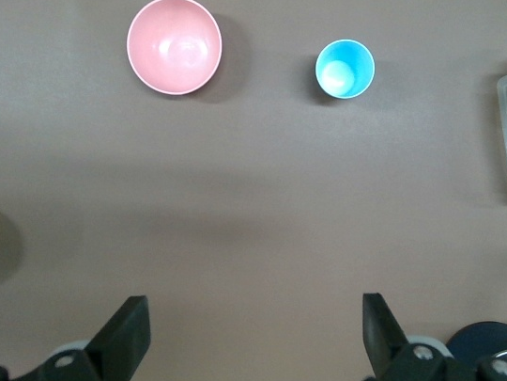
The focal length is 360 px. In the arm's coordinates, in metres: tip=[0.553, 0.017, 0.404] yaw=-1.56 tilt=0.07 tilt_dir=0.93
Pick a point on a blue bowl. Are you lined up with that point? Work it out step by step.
Blue bowl: pixel (345, 63)
Where the gripper would land: (286, 184)
Error right in the picture ~ 0.090 m
Error up in the picture ~ 0.183 m
Picture right, in the arm's axes = (cos(yaw), sin(yaw)) = (cos(-1.56), sin(-1.56)) = (0.011, -1.000)
Picture up, in the arm's axes = (-sin(yaw), cos(yaw)) = (1.000, 0.011)
Move = error right * picture right + error up * picture up = 0.090 * (0.011, -1.000) + 0.183 * (1.000, 0.011) = (0.184, -0.088) m
Goal = tip + move = (0.553, 0.017) + (0.184, -0.088) = (0.737, -0.071) m
Distance to move = sqrt(0.184**2 + (-0.088)**2) = 0.204 m
Lined up (within 0.02 m)? 0.204 >= 0.02, so no
